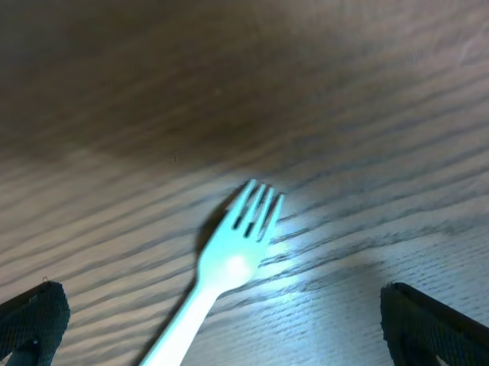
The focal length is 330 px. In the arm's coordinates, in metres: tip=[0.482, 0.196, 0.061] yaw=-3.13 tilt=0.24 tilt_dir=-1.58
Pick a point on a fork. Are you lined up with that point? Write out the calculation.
Fork: at (234, 249)
Spot straight below the gripper: (215, 228)
Error right in the image ≈ 0.009 m
Error up in the image ≈ -0.011 m
Image right, in the arm's axes = (cos(yaw), sin(yaw)) = (cos(-3.13), sin(-3.13)) = (-1.000, -0.012)
Image up, in the arm's axes = (-sin(yaw), cos(yaw)) = (0.012, -1.000)
Move = error right × image right + error up × image up = 0.009 × (-1.000, -0.012) + (-0.011) × (0.012, -1.000) = (-0.009, 0.011) m
Goal = tip + move = (0.482, 0.196) + (-0.009, 0.011) = (0.473, 0.207) m
Length of the move = √((-0.009)² + 0.011²) = 0.014 m
Lined up (within 0.02 m)? 0.014 < 0.02, so yes
